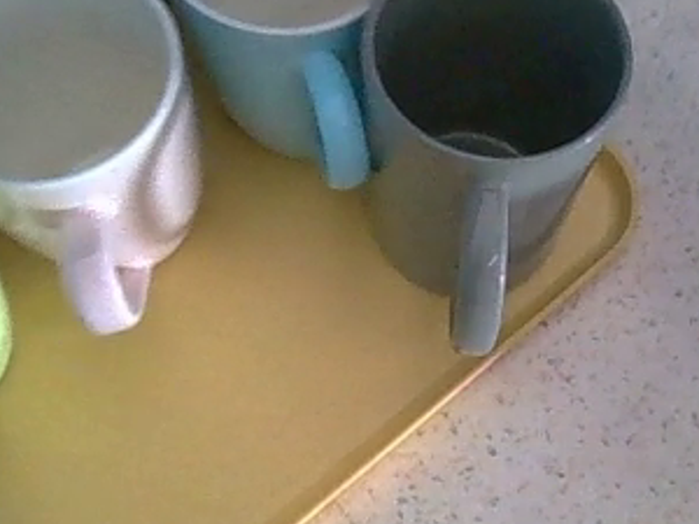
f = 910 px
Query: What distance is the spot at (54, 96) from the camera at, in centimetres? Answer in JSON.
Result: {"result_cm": 30.1}
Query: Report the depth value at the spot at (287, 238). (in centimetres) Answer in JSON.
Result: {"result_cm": 36.8}
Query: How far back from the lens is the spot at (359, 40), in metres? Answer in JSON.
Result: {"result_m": 0.288}
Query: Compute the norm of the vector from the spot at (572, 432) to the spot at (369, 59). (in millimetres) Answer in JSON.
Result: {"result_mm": 163}
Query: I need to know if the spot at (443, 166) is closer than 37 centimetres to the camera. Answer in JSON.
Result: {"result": true}
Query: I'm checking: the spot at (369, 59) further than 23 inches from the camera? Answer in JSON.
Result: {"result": false}
